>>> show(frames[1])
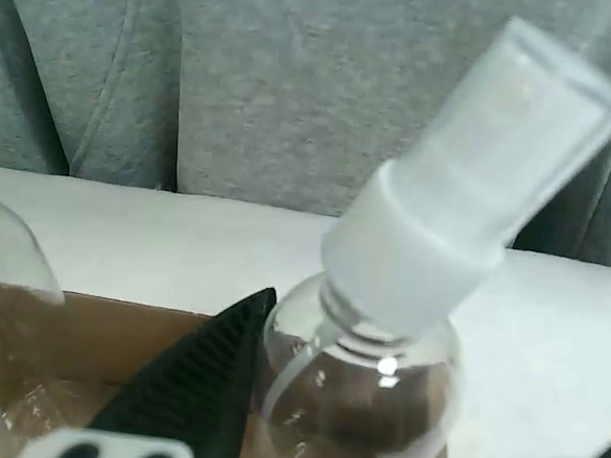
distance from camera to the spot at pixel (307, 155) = 23.5 cm
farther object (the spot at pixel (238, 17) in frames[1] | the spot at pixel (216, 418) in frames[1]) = the spot at pixel (238, 17) in frames[1]
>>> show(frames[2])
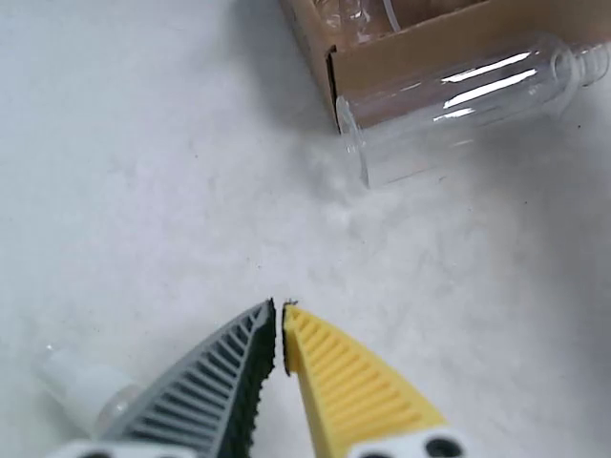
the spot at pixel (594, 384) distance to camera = 15.2 cm
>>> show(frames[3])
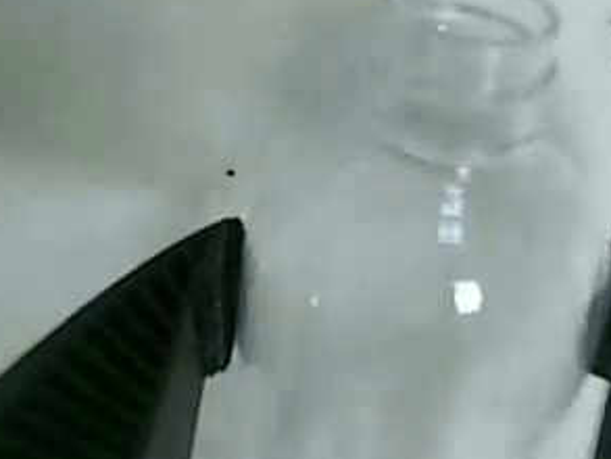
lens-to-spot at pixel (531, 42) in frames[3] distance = 11.1 cm
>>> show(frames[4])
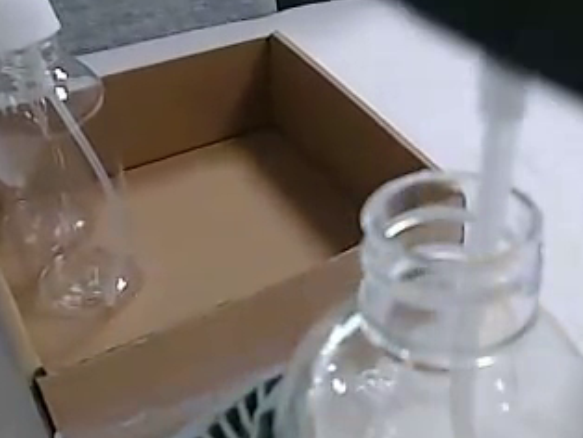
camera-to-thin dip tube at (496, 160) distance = 38.4 cm
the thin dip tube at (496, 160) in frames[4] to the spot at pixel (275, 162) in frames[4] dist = 10.4 cm
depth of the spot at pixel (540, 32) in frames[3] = 11.0 cm
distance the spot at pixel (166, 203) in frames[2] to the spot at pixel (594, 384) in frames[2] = 19.6 cm
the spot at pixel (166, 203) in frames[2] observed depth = 21.8 cm
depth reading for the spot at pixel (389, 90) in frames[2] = 19.7 cm
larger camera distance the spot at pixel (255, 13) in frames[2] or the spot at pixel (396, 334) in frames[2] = the spot at pixel (255, 13) in frames[2]
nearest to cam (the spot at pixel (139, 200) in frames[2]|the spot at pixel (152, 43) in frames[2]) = the spot at pixel (139, 200) in frames[2]
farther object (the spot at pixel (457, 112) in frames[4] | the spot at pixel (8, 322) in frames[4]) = the spot at pixel (457, 112) in frames[4]
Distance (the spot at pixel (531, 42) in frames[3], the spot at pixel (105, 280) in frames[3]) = 6.9 cm
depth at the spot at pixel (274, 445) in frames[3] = 15.2 cm
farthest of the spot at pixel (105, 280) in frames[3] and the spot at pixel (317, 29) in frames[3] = the spot at pixel (105, 280) in frames[3]
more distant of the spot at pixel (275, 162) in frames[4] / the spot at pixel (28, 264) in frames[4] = the spot at pixel (275, 162) in frames[4]
